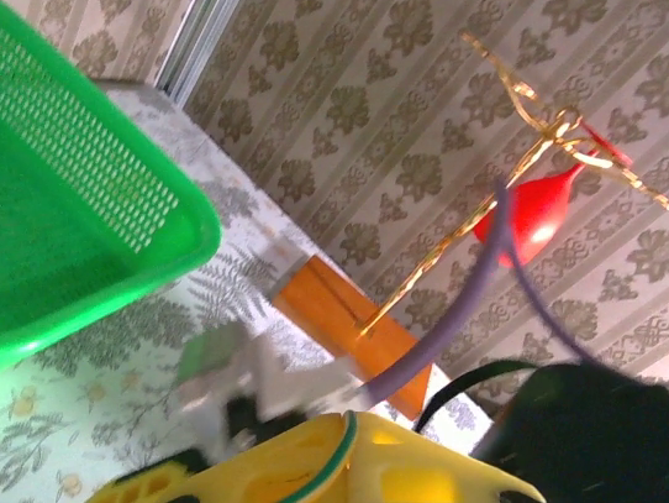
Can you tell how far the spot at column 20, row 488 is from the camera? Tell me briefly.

The distance from the camera to the spot at column 20, row 488 is 28.6 cm.

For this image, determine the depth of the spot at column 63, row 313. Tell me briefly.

In this image, the depth of the spot at column 63, row 313 is roughly 27.6 cm.

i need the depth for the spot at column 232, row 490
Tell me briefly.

The distance from the camera to the spot at column 232, row 490 is 6.5 cm.

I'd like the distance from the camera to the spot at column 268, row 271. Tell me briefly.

The estimated depth of the spot at column 268, row 271 from the camera is 58.3 cm.

